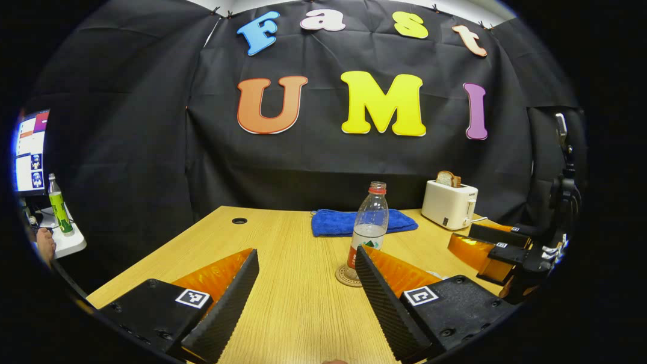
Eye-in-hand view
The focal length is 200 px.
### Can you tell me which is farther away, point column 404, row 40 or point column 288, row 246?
point column 404, row 40

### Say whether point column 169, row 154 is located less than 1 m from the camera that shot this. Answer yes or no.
yes

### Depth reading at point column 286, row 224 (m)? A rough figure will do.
0.60 m

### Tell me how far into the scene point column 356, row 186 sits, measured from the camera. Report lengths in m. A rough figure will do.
0.70 m

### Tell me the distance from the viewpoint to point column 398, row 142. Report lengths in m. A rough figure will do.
0.68 m

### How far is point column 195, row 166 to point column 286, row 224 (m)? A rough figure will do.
0.50 m

